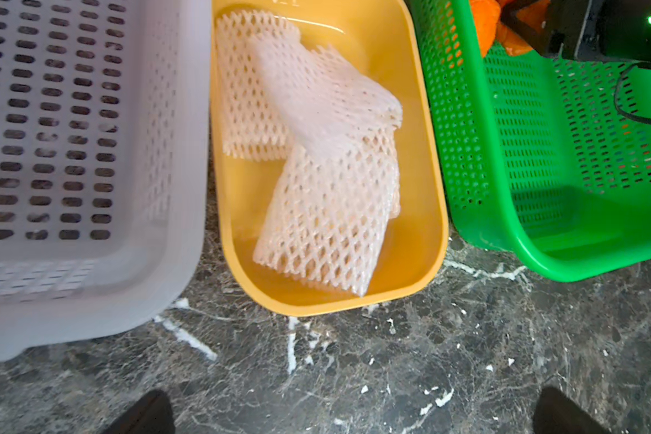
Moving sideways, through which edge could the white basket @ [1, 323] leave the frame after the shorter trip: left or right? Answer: left
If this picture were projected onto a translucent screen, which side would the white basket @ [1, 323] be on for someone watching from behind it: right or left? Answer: right
